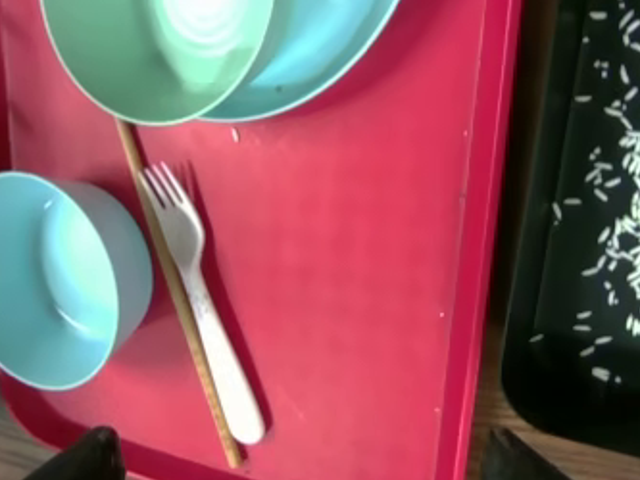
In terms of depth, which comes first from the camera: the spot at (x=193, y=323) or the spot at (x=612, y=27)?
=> the spot at (x=612, y=27)
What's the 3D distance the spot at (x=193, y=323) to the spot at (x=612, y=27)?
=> 243 mm
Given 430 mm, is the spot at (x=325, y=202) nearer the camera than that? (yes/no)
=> yes
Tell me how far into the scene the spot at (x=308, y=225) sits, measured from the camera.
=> 307 mm
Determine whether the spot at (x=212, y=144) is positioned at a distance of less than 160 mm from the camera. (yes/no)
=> no
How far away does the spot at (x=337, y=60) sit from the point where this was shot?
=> 271 mm
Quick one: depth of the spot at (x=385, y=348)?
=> 306 mm
